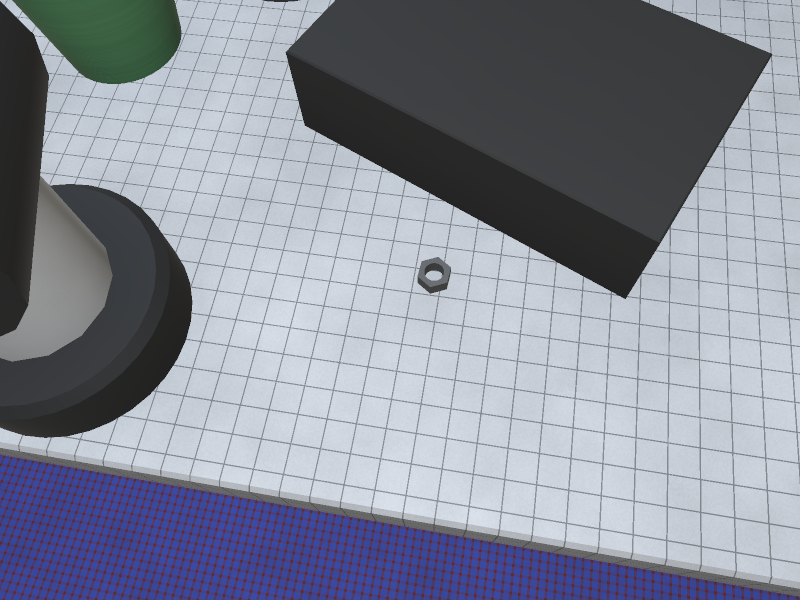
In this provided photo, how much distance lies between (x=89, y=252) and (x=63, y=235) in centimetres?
1.7

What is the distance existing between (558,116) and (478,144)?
0.03 meters

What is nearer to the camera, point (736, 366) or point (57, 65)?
point (736, 366)

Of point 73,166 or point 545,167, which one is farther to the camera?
point 73,166

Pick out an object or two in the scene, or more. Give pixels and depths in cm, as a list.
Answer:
- box (532, 113): 26.5 cm

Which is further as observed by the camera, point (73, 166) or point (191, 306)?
point (73, 166)

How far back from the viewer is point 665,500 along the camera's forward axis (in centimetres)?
24.9

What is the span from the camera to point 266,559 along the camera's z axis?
3.607 feet

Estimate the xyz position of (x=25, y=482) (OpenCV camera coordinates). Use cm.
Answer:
(-64.8, 31.6, 116.8)

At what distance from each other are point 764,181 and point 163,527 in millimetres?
1085

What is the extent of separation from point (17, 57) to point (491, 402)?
0.20m

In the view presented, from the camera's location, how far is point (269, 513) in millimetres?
1129

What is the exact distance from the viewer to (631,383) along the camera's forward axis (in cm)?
26.9

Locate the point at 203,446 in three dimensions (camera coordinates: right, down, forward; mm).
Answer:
(-77, 58, 265)

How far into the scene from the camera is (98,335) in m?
0.25

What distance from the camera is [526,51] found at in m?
0.28

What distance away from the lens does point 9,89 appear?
18.7cm

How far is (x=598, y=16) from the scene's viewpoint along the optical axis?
0.28 m
